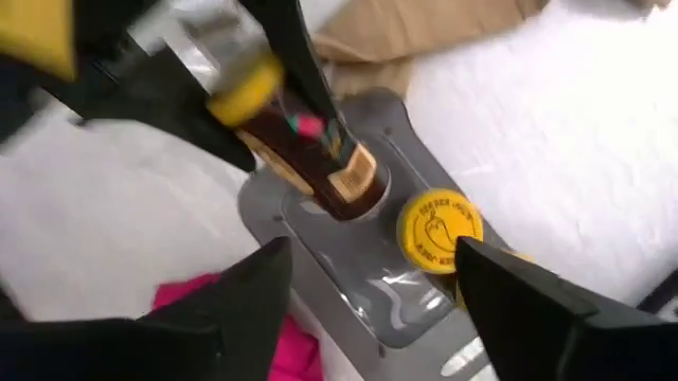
I want to know how far the surface at (587,78) is from the camera.
Answer: 0.309 meters from the camera.
What distance is the grey tray near (366,291) from the camera at?
Answer: It's roughly 0.308 meters from the lens.
How far away from the viewer does the surface at (465,245) sit?
Answer: Around 0.097 meters.
